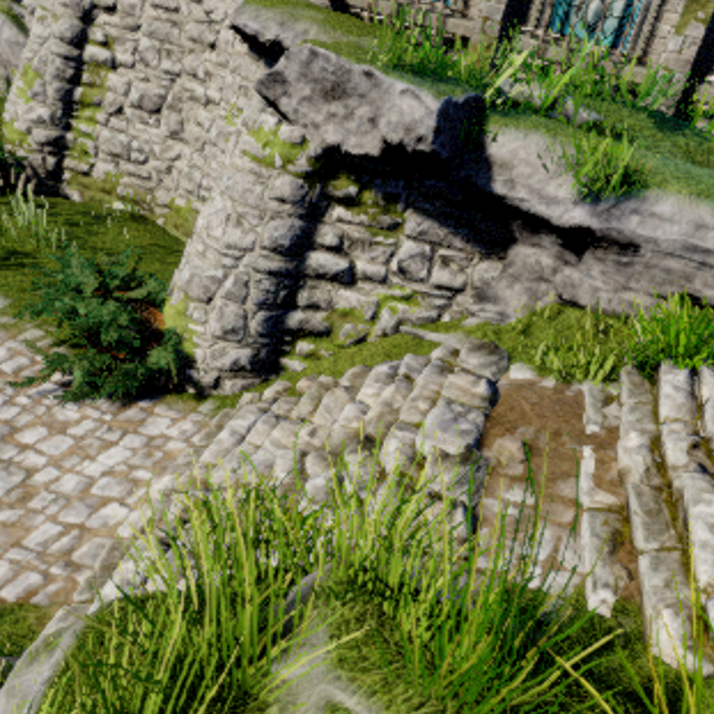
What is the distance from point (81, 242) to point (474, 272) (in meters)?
7.35

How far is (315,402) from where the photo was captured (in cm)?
839

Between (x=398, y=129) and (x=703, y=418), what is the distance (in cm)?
426

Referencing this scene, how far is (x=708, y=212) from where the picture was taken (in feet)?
24.9

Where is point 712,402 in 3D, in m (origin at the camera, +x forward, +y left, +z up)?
(6.43, -3.20, -0.43)

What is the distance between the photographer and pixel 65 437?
27.5 feet

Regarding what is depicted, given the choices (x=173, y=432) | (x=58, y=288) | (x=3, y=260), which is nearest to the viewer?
(x=173, y=432)

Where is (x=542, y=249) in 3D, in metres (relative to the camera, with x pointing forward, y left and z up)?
(8.79, -2.24, 1.26)

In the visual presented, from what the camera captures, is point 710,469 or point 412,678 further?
point 710,469

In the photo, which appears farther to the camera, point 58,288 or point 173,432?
point 58,288

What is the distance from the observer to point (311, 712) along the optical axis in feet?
7.95

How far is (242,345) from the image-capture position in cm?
934

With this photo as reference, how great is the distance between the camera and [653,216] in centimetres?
770

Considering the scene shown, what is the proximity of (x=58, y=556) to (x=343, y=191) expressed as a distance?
5127 mm

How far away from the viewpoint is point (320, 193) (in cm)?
903

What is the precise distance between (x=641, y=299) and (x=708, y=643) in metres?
4.84

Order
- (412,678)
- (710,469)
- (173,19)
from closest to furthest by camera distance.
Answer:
(412,678), (710,469), (173,19)

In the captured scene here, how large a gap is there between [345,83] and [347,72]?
0.47 feet

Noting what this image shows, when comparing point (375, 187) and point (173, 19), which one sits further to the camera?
point (173, 19)

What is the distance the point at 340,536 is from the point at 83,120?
46.8ft

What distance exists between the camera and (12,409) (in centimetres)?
868

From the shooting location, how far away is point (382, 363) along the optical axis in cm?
892

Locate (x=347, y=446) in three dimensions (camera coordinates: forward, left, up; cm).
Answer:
(678, 7, -85)
